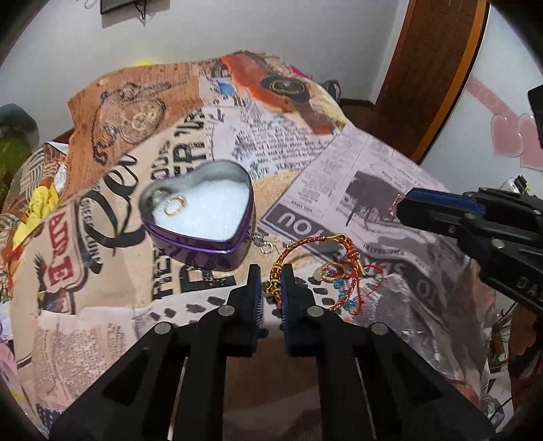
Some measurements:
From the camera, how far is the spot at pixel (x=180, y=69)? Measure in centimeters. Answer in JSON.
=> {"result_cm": 52.3}
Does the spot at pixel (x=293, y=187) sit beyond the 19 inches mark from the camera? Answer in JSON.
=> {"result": false}
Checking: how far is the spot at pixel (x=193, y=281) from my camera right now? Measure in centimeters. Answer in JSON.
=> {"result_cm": 14.0}
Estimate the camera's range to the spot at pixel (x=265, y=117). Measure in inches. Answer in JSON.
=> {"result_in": 11.7}
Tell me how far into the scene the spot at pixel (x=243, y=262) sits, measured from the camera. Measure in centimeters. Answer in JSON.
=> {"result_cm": 15.9}
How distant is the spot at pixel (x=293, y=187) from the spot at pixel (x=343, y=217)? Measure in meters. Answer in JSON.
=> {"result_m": 0.062}
